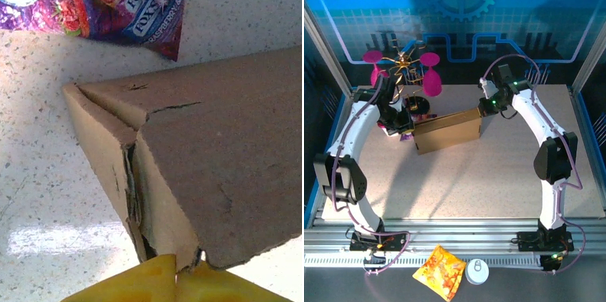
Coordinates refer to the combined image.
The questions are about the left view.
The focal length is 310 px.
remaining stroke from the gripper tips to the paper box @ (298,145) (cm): 3.0
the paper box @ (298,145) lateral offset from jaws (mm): 42 to the right
